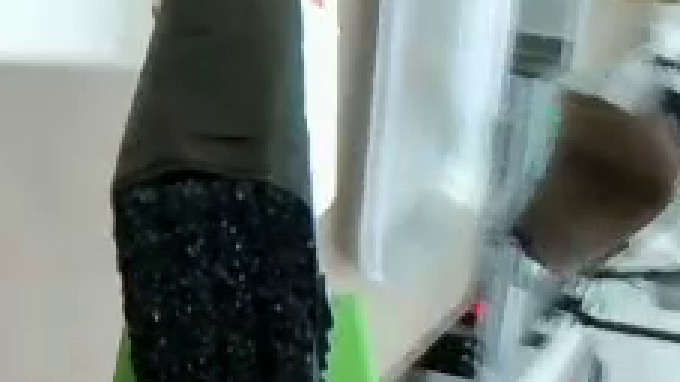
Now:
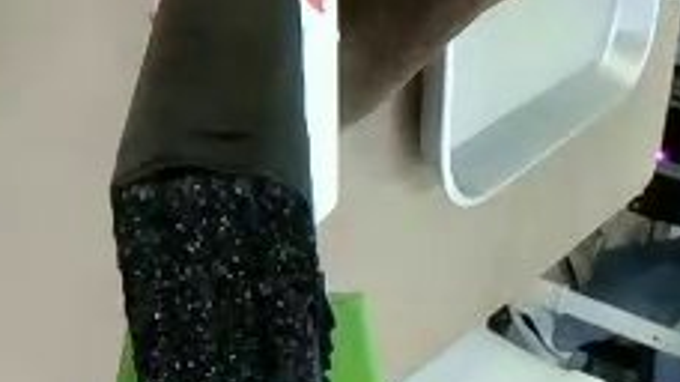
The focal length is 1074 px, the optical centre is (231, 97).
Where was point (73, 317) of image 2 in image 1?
hidden
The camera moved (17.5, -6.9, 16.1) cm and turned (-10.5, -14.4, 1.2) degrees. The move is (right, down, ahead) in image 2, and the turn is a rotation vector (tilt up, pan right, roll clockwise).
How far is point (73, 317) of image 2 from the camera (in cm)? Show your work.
In image 1: hidden, so can't triangulate
Depth by eye ≈ 43.0 cm
